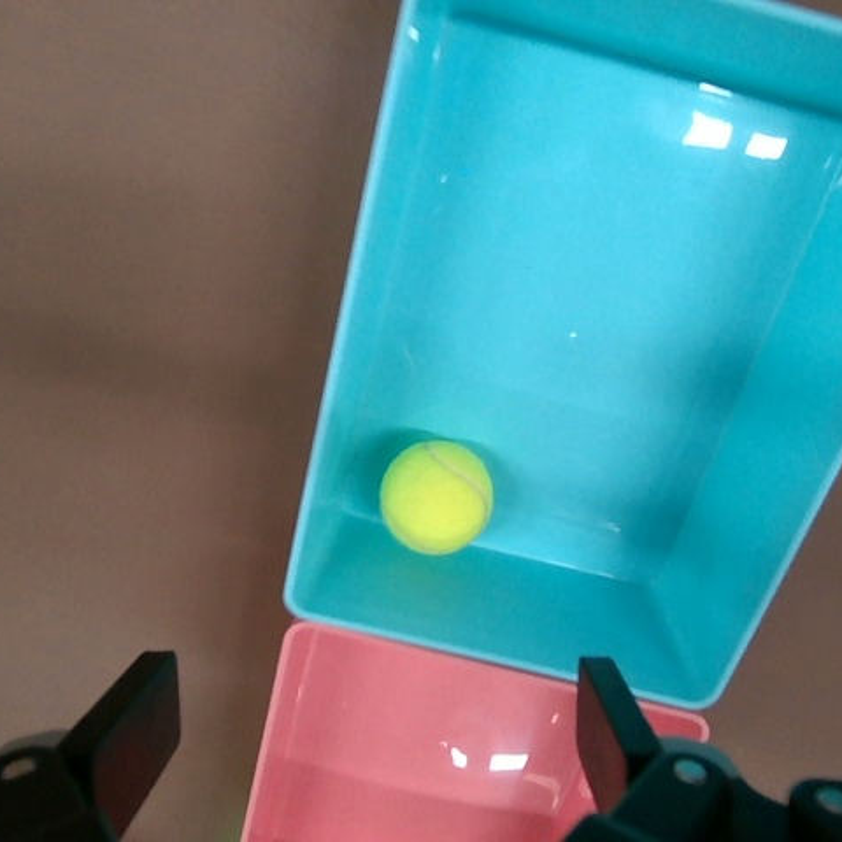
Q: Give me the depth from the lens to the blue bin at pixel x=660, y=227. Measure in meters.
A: approximately 0.386 meters
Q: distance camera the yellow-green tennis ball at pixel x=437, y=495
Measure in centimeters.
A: approximately 38.7 centimeters
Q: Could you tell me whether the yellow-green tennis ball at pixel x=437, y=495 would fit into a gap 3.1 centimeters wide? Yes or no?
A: no
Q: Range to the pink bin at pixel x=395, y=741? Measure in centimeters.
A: approximately 52.3 centimeters
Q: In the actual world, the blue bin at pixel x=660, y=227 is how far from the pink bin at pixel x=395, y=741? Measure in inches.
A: approximately 16.3 inches
